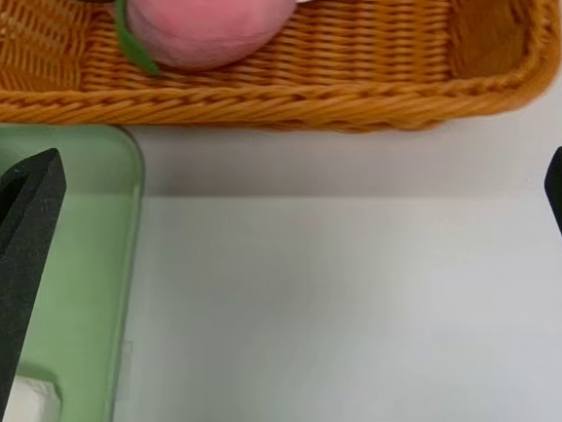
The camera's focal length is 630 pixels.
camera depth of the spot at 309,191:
0.36 m.
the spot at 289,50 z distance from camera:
0.37 m.
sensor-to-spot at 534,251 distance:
0.34 m.
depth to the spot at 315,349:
0.33 m.
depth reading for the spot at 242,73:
0.37 m.
